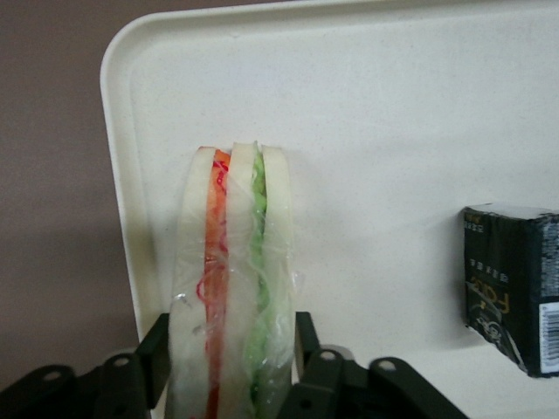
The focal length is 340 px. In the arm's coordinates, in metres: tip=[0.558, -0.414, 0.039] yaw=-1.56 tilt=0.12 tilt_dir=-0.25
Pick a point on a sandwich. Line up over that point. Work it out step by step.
Sandwich: pixel (235, 278)
Going straight down, the gripper lands at: (256, 322)
Error right in the image ≈ -0.007 m
Error up in the image ≈ 0.029 m
Image right, in the arm's axes = (cos(yaw), sin(yaw)) = (cos(-1.56), sin(-1.56)) = (0.011, -1.000)
Image up, in the arm's axes = (-sin(yaw), cos(yaw)) = (1.000, 0.011)
Move = error right × image right + error up × image up = -0.007 × (0.011, -1.000) + 0.029 × (1.000, 0.011) = (0.029, 0.007) m
Goal = tip + move = (0.558, -0.414) + (0.029, 0.007) = (0.587, -0.407) m
Distance to move = √(0.029² + 0.007²) = 0.030 m
Lined up before moving (within 0.02 m)? 0.030 ≥ 0.02, so no
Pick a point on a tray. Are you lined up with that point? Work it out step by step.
Tray: pixel (393, 113)
Going straight down, the gripper lands at: (256, 322)
Error right in the image ≈ 0.077 m
Error up in the image ≈ 0.107 m
Image right, in the arm's axes = (cos(yaw), sin(yaw)) = (cos(-1.56), sin(-1.56)) = (0.011, -1.000)
Image up, in the arm's axes = (-sin(yaw), cos(yaw)) = (1.000, 0.011)
Move = error right × image right + error up × image up = 0.077 × (0.011, -1.000) + 0.107 × (1.000, 0.011) = (0.108, -0.076) m
Goal = tip + move = (0.558, -0.414) + (0.108, -0.076) = (0.666, -0.490) m
Distance to move = √(0.108² + (-0.076)²) = 0.132 m
Lined up (within 0.02 m)? 0.132 ≥ 0.02, so no
